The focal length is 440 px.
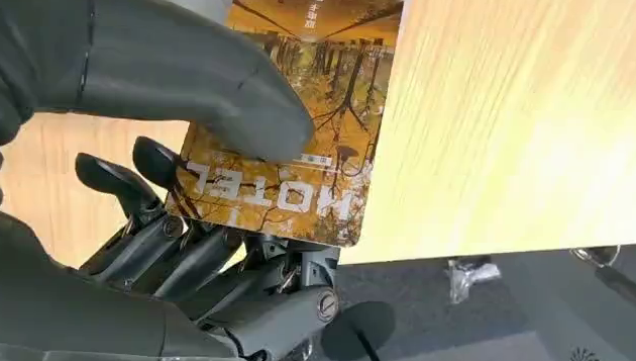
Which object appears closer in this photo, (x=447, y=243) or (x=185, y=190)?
(x=185, y=190)

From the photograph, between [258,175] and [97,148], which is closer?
[258,175]

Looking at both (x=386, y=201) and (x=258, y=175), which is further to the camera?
(x=386, y=201)

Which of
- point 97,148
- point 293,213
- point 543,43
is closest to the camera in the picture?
point 293,213

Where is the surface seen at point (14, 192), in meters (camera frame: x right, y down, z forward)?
(-0.143, 0.006, 0.199)

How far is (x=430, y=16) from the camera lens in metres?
0.236

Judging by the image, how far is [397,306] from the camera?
155.3cm

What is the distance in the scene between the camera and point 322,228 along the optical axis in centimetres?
11.6

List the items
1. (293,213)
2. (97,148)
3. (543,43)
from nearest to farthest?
(293,213)
(97,148)
(543,43)

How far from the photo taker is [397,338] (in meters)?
1.642

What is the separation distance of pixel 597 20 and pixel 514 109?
0.234ft

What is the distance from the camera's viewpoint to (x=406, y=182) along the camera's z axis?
28.1 cm

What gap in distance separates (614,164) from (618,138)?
0.079 ft

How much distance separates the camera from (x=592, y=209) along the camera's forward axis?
1.221ft

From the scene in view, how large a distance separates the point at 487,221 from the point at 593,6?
152mm

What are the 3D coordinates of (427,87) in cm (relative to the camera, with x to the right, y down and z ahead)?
(6.2, -5.3, 25.5)

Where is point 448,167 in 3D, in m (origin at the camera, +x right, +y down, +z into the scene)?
(0.085, -0.008, 0.289)

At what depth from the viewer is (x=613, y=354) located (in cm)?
105.7

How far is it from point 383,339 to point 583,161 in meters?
1.392

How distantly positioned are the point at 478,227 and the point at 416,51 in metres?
0.151

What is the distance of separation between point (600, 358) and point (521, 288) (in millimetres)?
281

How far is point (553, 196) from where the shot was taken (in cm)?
34.4

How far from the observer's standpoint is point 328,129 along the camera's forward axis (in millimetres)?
123
